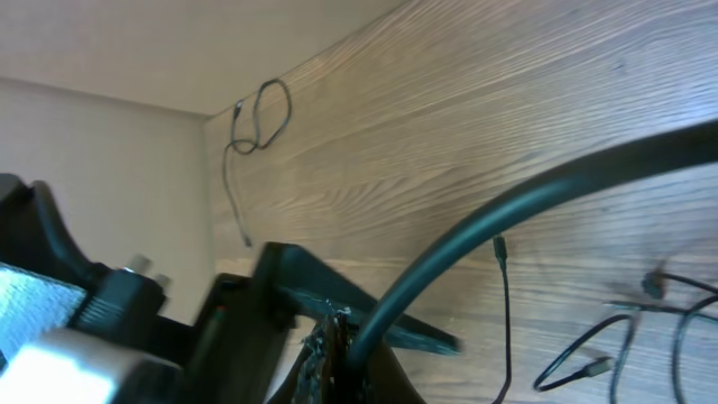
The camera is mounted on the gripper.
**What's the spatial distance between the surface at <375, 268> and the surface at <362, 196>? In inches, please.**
4.6 inches

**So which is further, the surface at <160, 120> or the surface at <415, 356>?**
the surface at <160, 120>

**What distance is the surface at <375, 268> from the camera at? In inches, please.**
23.0 inches

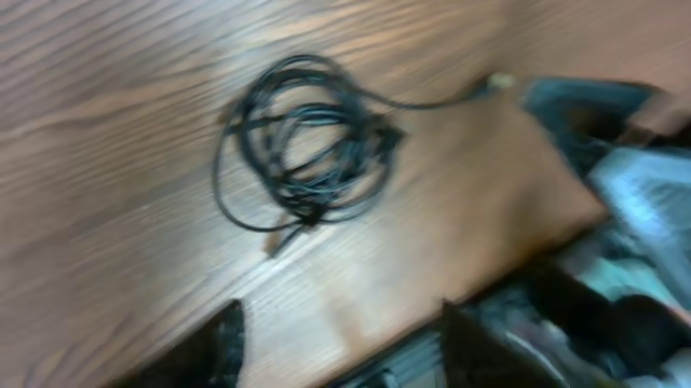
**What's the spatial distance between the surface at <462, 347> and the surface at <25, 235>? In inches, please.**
12.2 inches

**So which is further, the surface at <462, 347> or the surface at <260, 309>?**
the surface at <260, 309>

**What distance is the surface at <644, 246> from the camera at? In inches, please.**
5.3 inches

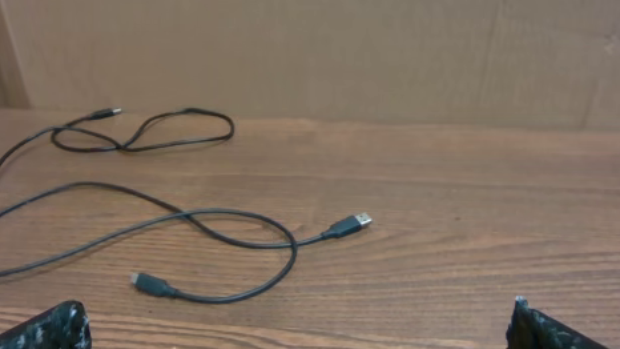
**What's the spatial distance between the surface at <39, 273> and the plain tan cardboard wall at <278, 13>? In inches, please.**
16.0 inches

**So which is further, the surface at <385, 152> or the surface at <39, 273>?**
the surface at <385, 152>

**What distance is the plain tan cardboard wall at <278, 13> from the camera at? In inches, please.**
22.3 inches

